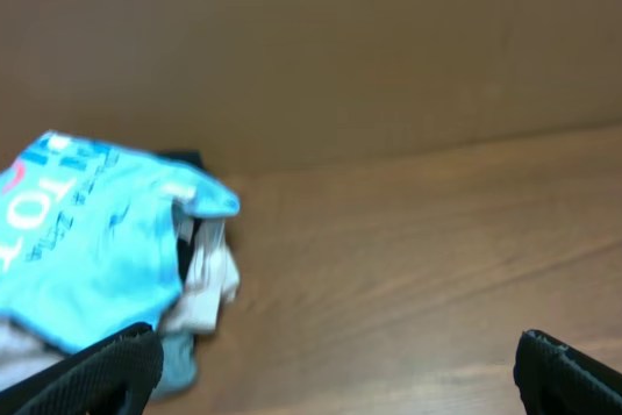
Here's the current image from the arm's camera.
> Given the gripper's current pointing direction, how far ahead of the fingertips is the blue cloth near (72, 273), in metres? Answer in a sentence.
The axial distance from the jaws to the blue cloth near (72, 273) is 0.20 m.
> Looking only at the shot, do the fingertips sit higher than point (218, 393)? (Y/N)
Y.
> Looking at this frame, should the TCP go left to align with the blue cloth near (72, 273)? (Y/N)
Y
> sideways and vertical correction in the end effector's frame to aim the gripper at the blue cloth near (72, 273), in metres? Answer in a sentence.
The alignment correction needed for the blue cloth near (72, 273) in the gripper frame is 0.24 m left and 0.13 m down.
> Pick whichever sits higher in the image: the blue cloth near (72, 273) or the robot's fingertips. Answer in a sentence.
In the image, the blue cloth near (72, 273) appears higher than the robot's fingertips.
